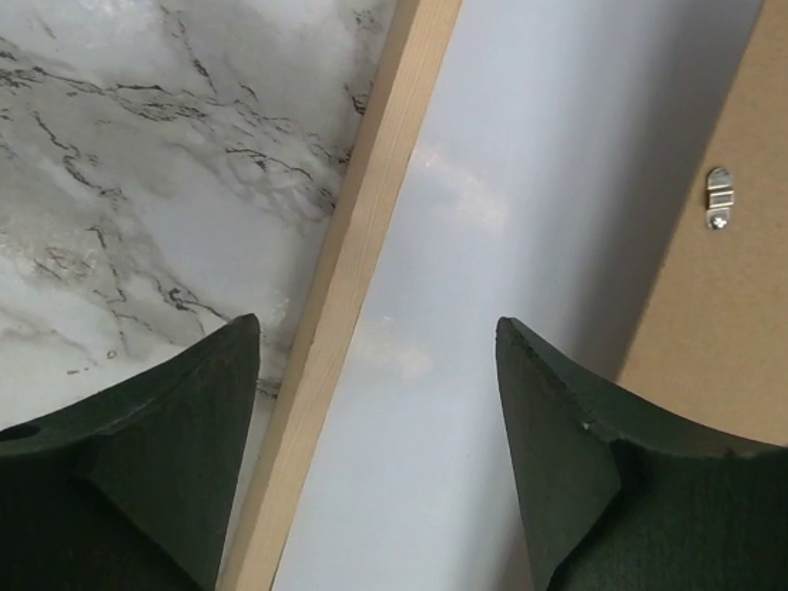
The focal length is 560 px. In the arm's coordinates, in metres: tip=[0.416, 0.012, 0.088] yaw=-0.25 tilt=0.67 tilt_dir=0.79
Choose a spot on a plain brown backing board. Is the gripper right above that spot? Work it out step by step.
Plain brown backing board: at (744, 343)
Going straight down, the gripper lands at: (326, 269)
Gap right in the picture ~ 0.119 m
Gap up in the picture ~ -0.017 m
Picture right, in the arm's axes = (cos(yaw), sin(yaw)) = (cos(-0.25), sin(-0.25)) = (0.969, -0.247)
Picture up, in the arm's axes = (-sin(yaw), cos(yaw)) = (0.247, 0.969)
Move = gap right * picture right + gap up * picture up = 0.119 * (0.969, -0.247) + (-0.017) * (0.247, 0.969) = (0.111, -0.046) m
New position = tip + move = (0.416, 0.012) + (0.111, -0.046) = (0.527, -0.034) m
Length of the move = sqrt(0.111**2 + (-0.046)**2) = 0.120 m
Lined up (within 0.02 m)? 0.120 >= 0.02, so no
